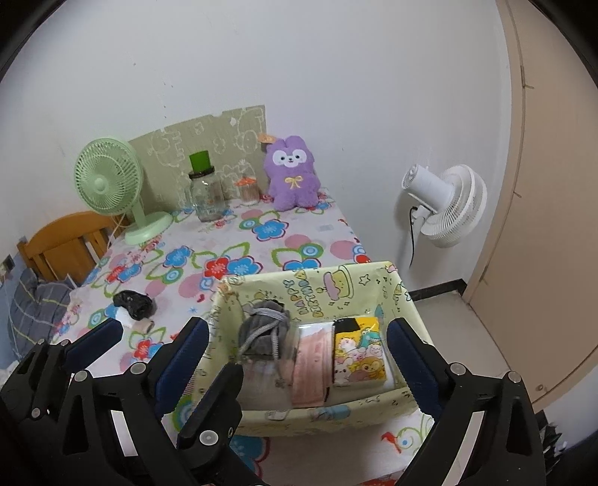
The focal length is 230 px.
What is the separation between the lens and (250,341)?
19.0 centimetres

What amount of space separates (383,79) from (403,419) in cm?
81.2

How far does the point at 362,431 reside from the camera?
0.180 m

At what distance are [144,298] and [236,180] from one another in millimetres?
468

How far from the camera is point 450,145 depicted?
65.8cm

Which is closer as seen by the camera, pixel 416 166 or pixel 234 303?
pixel 234 303

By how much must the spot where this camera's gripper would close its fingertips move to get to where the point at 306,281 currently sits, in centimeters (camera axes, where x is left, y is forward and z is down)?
(-0.9, 11.9, -0.9)

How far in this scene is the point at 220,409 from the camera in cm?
7.5

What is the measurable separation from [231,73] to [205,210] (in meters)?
0.404

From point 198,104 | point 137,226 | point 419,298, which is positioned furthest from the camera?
point 419,298

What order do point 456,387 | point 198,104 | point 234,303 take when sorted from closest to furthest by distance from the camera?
point 456,387 < point 234,303 < point 198,104

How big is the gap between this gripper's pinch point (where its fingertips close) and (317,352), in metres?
0.122

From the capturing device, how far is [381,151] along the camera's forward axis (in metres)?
0.668

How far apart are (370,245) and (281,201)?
0.463m

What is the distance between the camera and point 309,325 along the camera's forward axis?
28.0 cm

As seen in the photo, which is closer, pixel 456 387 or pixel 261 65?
pixel 456 387

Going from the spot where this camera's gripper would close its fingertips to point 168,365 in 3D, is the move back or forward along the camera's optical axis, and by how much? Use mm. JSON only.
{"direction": "back", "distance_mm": 59}

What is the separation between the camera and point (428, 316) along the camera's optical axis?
1.093 m

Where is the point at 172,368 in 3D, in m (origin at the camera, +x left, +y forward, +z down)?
(0.047, 0.070, 0.042)

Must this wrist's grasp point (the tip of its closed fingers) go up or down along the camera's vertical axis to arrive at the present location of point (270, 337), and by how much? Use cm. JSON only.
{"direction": "down", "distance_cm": 3.5}

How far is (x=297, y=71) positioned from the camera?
497 mm

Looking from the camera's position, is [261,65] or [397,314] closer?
[397,314]

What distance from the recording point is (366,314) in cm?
28.2

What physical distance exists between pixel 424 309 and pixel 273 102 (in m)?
1.229

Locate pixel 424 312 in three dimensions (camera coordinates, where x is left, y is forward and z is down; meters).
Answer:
(-0.706, 1.120, 0.312)

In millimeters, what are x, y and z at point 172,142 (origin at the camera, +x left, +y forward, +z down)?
(380, 565, -345)

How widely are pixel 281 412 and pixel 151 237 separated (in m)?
0.605
